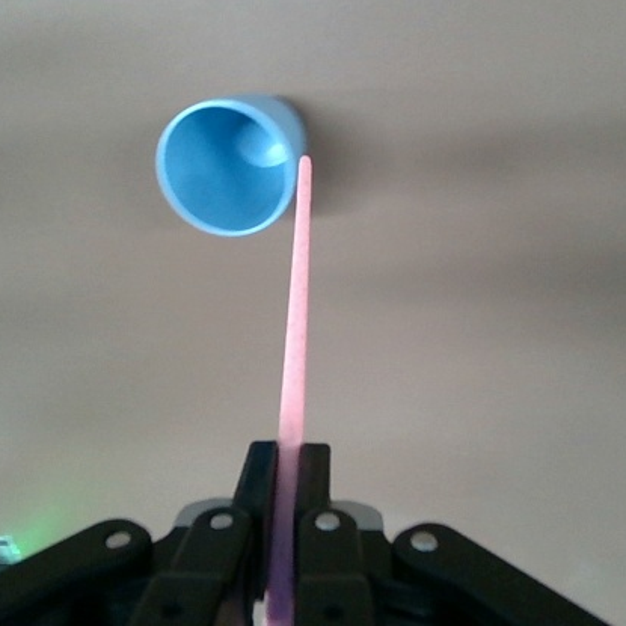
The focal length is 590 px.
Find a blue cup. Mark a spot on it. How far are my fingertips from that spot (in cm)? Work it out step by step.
Where the fingertips would meet: pixel (292, 478), depth ≈ 16.4 cm
Blue cup: pixel (228, 154), depth ≈ 41.5 cm
Forward = object depth - fingertip depth = 41.5 - 16.4 = 25.1 cm
Right of the fingertips ≈ -6.2 cm
Down from the fingertips ≈ -13.9 cm
Total distance = sqrt(forward^2 + right^2 + down^2) = sqrt(25.1^2 + (-6.2)^2 + (-13.9)^2) = 29.4 cm
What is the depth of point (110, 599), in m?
0.104
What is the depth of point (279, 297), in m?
0.472
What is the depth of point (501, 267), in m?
0.439
